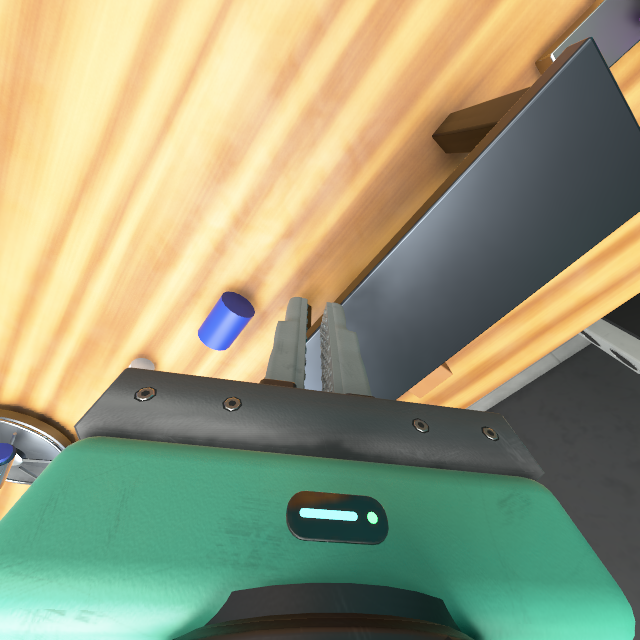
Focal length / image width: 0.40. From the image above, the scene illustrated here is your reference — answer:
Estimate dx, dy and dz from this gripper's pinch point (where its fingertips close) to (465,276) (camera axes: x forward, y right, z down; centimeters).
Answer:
(1.6, 9.9, -2.5)

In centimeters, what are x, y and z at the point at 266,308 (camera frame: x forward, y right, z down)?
(35.4, -6.9, -1.5)

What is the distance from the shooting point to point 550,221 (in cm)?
16.4

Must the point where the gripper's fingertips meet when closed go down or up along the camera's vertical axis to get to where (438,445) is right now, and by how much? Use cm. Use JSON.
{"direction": "down", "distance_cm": 3.6}

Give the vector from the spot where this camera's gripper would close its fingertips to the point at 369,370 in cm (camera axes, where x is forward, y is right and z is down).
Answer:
(5.5, 4.3, 4.4)

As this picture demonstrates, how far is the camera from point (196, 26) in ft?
0.729

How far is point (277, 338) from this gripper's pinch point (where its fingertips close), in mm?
50

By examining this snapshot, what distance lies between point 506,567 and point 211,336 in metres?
0.319

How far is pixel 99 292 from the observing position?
1.110ft

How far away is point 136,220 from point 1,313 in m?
0.238

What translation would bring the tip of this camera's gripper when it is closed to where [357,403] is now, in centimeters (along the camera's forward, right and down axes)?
(-8.7, 1.4, 2.7)

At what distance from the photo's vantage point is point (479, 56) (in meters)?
0.234

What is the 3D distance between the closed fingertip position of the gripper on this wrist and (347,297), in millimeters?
34

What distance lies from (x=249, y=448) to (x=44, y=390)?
54.5 centimetres

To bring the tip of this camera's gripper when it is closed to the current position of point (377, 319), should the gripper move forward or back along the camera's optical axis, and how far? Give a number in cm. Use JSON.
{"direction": "forward", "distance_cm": 3.1}

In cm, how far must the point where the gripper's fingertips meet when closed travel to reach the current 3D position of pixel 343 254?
17.4

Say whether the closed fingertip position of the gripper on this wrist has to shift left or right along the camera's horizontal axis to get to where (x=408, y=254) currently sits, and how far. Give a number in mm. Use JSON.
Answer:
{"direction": "right", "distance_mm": 59}

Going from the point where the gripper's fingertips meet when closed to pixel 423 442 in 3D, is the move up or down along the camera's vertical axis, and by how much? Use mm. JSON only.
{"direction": "down", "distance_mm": 35}

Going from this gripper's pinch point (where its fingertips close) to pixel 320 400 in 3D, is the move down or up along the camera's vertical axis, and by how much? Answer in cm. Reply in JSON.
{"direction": "down", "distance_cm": 2.6}

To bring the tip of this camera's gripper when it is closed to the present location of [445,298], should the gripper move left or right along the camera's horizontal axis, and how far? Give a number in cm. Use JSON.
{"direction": "right", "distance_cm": 9.0}
